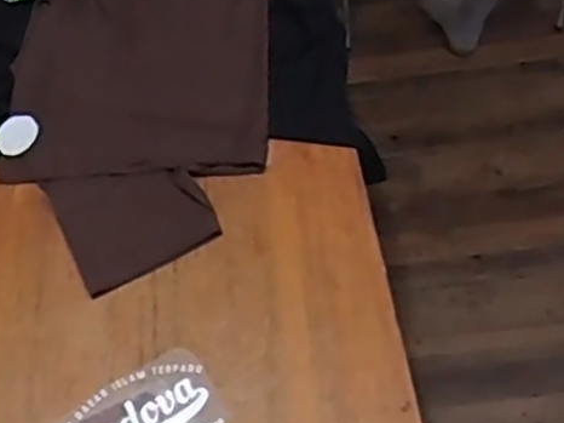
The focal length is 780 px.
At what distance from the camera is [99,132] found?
1.038 meters

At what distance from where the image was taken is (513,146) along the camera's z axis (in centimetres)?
198.2

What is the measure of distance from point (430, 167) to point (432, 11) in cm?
51.3

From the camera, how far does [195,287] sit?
0.912 meters

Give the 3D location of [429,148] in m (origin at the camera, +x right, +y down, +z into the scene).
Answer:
(0.369, -0.160, 1.966)

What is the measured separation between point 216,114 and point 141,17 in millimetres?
211

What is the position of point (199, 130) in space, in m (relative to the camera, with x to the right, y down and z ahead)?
(-0.110, -0.108, 1.029)

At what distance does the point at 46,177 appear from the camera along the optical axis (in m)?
1.002

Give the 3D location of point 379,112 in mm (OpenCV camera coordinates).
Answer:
(252, -259, 2021)

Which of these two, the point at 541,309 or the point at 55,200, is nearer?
the point at 55,200

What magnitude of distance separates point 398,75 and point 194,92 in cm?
114.3

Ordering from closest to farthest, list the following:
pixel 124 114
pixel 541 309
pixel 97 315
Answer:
pixel 97 315 < pixel 124 114 < pixel 541 309

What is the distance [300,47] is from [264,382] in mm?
461

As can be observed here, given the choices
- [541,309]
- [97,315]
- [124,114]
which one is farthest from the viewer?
[541,309]

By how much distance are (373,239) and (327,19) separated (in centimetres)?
36.9

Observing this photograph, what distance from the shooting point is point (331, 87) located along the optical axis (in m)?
1.073

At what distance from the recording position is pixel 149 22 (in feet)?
3.673

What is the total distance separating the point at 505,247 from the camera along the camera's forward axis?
6.053 ft

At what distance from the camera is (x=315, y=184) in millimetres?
985

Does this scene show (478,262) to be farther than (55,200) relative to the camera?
Yes

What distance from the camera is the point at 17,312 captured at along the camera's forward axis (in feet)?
2.957

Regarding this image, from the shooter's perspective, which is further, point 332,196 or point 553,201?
point 553,201

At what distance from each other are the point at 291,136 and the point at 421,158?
38.30 inches
